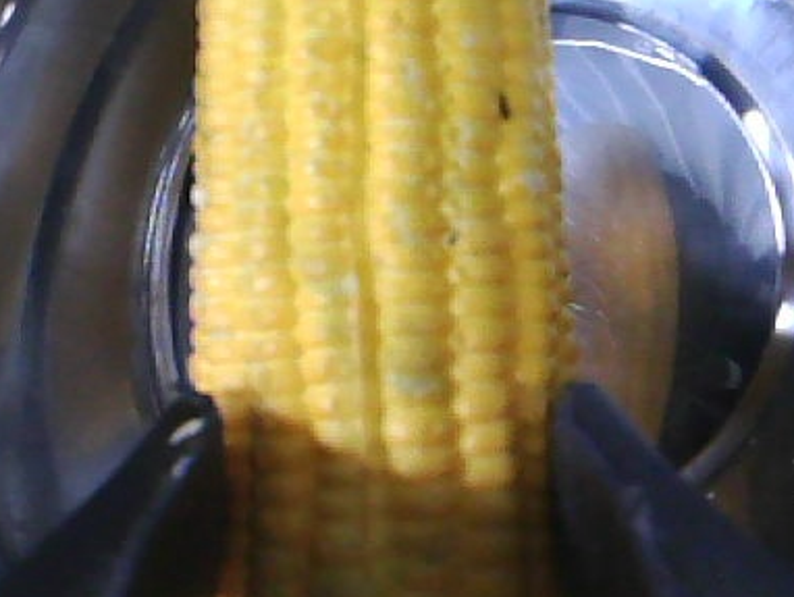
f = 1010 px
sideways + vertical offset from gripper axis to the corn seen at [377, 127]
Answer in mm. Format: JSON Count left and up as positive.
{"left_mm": 1, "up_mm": 38}

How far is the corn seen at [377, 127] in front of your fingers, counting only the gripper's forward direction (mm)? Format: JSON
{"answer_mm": 8}

